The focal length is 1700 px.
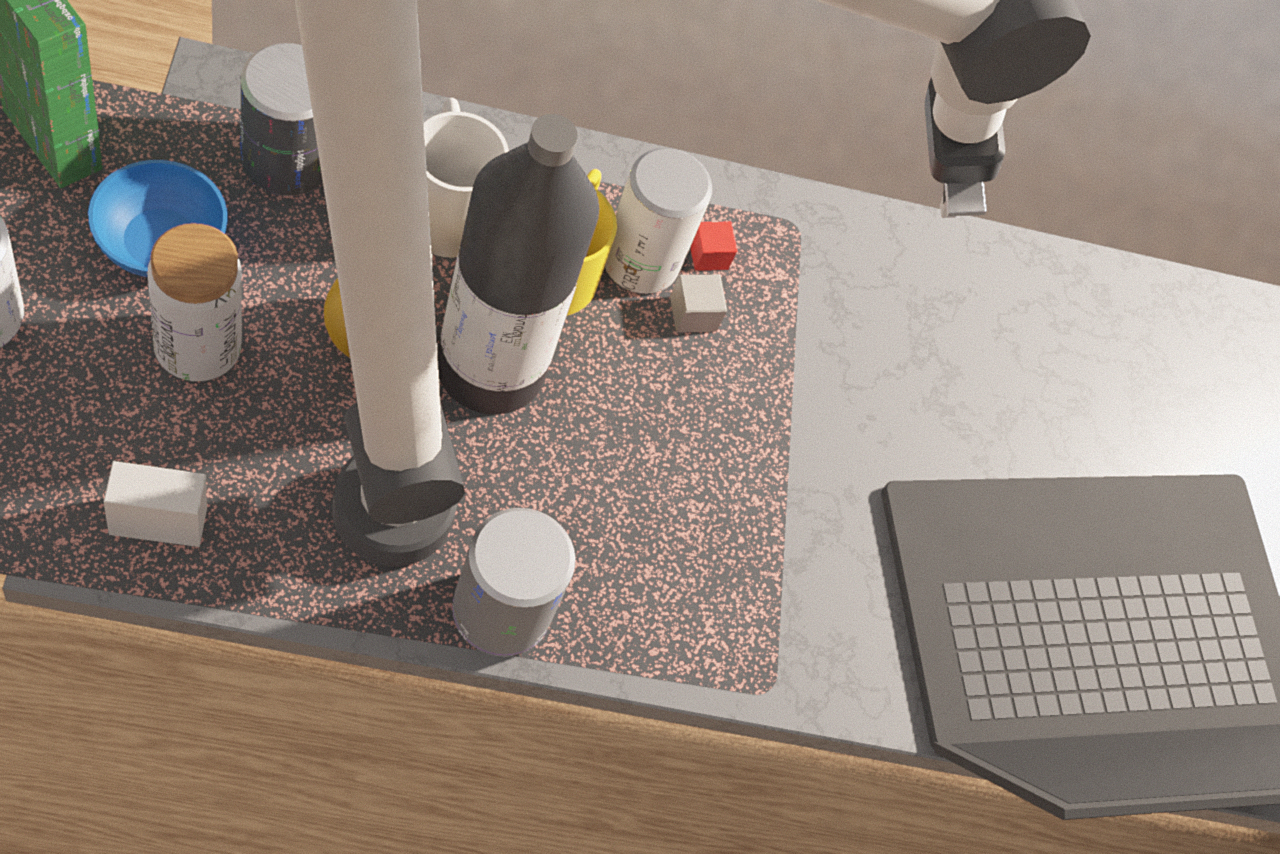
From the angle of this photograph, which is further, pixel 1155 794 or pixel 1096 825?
pixel 1096 825

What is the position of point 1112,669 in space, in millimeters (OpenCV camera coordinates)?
(372, 191, 1341)

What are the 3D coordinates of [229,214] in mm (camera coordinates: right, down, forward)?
(-331, -172, 1375)

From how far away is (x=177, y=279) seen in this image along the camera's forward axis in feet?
3.91

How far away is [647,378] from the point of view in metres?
1.39

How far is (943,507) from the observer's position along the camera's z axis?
1.38 meters

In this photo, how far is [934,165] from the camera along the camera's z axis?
1.00 m

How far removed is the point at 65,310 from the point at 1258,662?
982 millimetres

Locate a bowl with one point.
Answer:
(150, 209)

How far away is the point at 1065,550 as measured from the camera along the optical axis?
138.3cm

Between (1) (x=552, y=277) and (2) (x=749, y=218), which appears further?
(2) (x=749, y=218)

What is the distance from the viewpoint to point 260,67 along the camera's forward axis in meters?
1.31

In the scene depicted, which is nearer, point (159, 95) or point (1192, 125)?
point (159, 95)

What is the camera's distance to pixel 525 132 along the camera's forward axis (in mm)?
1474

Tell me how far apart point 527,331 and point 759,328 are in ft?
0.89

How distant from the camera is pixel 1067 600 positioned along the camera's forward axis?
53.63 inches

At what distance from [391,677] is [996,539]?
0.99 meters

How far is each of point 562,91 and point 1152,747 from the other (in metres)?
0.85
